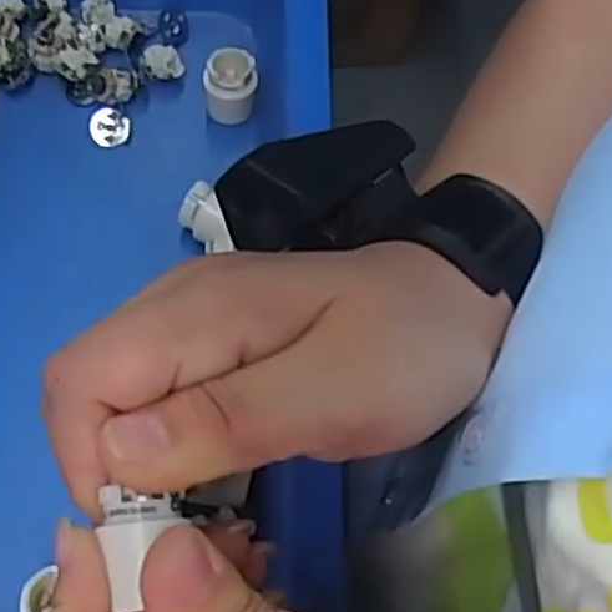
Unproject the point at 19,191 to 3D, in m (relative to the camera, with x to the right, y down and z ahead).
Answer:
(-0.112, -0.045, 0.333)

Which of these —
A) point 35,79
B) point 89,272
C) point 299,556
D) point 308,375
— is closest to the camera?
point 308,375

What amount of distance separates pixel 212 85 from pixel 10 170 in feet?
0.284

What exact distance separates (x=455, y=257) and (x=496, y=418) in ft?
0.152

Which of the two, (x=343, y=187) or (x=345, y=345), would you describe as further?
(x=343, y=187)

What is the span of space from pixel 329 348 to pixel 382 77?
1206 millimetres

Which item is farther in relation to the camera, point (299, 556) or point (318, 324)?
point (299, 556)

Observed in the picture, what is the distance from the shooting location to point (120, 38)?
368 millimetres

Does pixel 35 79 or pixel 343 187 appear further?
pixel 35 79

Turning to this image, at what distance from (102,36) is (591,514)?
28.1 cm

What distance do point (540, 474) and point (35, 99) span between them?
0.263 meters

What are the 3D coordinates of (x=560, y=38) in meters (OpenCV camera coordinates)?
(0.090, -0.096, 0.318)

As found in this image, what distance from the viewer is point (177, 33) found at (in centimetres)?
37.4

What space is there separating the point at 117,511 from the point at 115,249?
15.9cm

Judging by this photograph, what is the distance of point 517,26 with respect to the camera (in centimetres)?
33.9

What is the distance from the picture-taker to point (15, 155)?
0.339m

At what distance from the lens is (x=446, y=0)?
1416mm

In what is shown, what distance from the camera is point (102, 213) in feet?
1.102

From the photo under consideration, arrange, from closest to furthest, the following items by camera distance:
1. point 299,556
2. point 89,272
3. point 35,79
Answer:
point 299,556 → point 89,272 → point 35,79

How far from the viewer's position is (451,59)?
1393 millimetres

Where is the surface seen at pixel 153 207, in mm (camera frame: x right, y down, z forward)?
(-61, -39, 342)

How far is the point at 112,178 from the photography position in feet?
1.129

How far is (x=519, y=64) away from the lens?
32.8 centimetres
